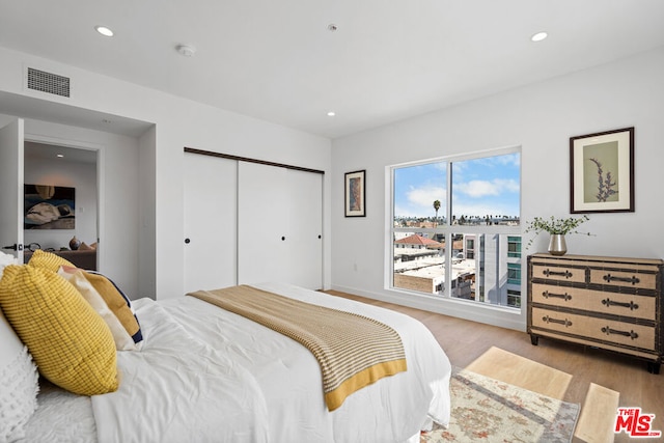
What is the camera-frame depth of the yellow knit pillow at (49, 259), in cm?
139.1
